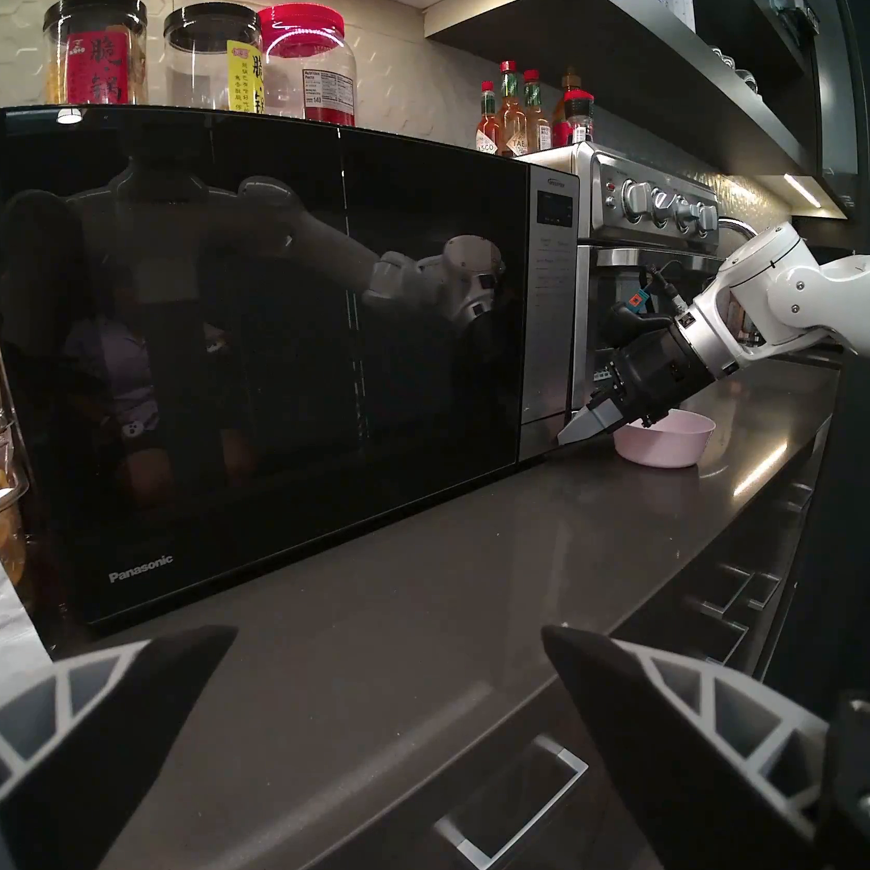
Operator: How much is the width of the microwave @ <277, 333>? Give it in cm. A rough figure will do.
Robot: Maybe 29 centimeters.
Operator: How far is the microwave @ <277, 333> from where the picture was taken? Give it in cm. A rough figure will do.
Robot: About 33 centimeters.
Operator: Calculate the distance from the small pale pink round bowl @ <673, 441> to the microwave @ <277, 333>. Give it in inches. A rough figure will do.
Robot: About 17 inches, straight-line.
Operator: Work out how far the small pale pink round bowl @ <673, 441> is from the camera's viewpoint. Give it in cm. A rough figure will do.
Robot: Its depth is about 53 centimeters.
